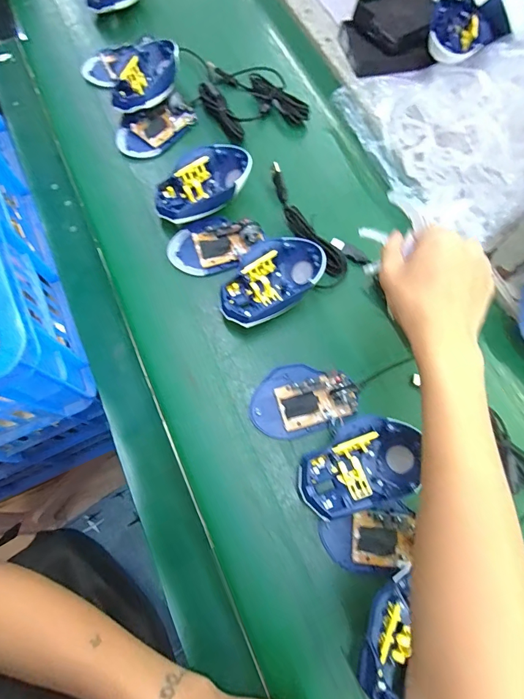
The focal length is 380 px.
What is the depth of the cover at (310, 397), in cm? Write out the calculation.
Edge pixels: (250, 419), (353, 383)
Physical span: about 11.1 cm
Span in pixels = sqrt((353 - 250)^2 + (419 - 383)^2) = 109 px
Depth = focal length * physical span / span in pixels = 380 * 11.1 / 109 = 38.7 cm
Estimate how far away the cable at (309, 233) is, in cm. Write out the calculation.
Edge pixels: (273, 162), (367, 262)
Physical span: about 16.5 cm
Span in pixels = sqrt((367 - 273)^2 + (262 - 162)^2) = 137 px
Depth = focal length * physical span / span in pixels = 380 * 16.5 / 137 = 45.8 cm
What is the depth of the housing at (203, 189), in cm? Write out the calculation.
Edge pixels: (162, 219), (240, 147)
Physical span: about 12.7 cm
Span in pixels = sqrt((240 - 162)^2 + (219 - 147)^2) = 106 px
Depth = focal length * physical span / span in pixels = 380 * 12.7 / 106 = 45.5 cm
